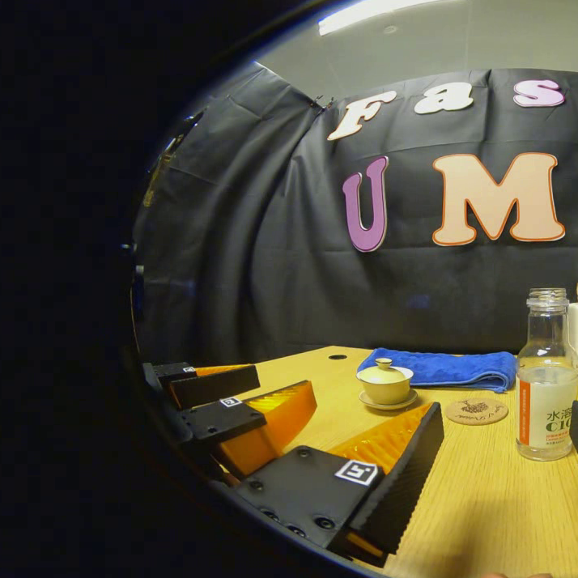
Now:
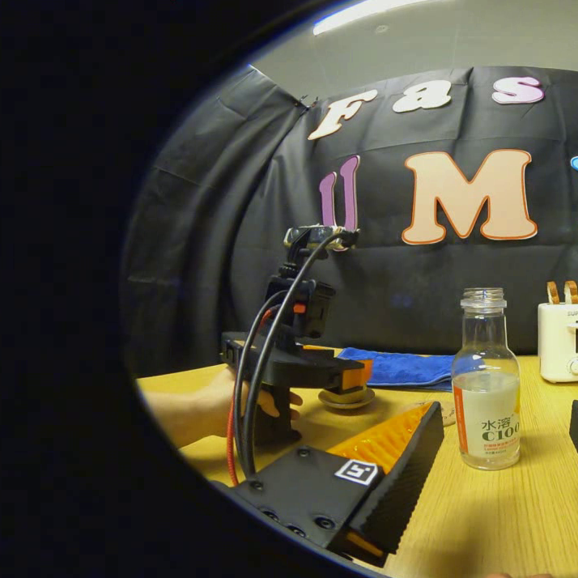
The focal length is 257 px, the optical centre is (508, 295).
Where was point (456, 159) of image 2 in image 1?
[483, 162]
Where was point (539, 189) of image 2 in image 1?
[565, 192]
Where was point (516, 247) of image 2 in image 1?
[545, 248]
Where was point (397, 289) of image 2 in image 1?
[428, 289]
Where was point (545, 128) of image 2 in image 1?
[568, 131]
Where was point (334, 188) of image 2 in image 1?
[360, 189]
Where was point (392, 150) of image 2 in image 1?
[416, 152]
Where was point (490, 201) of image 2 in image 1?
[518, 204]
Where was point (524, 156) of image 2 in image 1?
[550, 159]
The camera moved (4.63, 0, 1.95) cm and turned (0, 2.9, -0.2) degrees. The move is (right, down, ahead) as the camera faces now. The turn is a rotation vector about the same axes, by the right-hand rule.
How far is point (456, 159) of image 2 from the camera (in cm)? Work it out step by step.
Same point in image 1: (483, 162)
Lens distortion: too large to triangulate
Depth ~ 65.6 cm
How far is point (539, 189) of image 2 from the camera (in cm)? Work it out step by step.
Same point in image 1: (565, 192)
Lens distortion: too large to triangulate
Depth ~ 66.4 cm
